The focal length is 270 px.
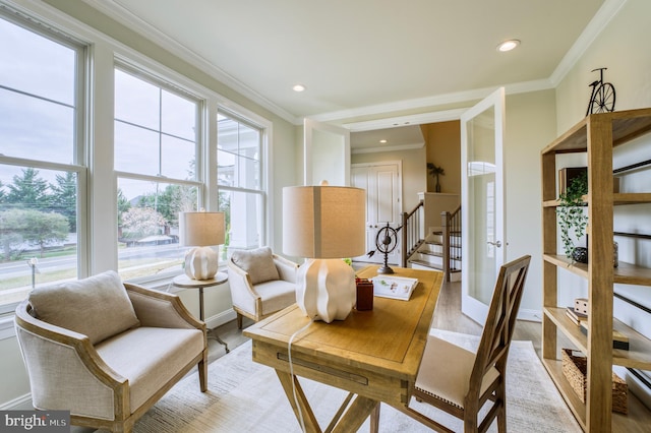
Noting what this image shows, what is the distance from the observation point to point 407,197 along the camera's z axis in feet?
19.8

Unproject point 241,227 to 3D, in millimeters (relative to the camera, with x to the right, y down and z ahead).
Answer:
(-1053, 134, 3432)

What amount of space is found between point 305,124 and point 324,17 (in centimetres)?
128

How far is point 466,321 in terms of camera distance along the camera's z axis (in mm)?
2979

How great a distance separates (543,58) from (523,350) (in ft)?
8.87

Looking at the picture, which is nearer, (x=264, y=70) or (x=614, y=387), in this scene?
(x=614, y=387)

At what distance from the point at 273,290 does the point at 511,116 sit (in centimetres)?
326

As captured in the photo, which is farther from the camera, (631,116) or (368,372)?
(631,116)

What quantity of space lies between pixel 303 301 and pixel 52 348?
3.84ft

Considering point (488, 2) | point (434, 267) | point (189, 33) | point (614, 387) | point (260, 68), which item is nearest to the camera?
point (614, 387)

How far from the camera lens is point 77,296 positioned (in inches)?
60.2

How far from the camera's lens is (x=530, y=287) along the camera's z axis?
3049 mm

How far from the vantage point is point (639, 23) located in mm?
1719

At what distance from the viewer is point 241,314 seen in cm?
273

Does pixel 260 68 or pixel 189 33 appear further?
pixel 260 68

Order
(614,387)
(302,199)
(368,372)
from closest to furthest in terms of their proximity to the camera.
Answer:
(368,372) → (302,199) → (614,387)

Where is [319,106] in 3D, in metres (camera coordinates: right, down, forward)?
(-0.08, -1.55, 3.83)

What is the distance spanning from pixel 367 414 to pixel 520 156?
3295mm

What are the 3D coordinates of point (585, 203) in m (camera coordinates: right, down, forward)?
(1.55, -0.08, 1.63)

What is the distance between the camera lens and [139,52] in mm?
2232

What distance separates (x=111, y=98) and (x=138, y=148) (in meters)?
0.42

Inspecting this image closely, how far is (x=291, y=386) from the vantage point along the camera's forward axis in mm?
1014

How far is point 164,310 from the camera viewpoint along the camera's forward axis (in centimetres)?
180
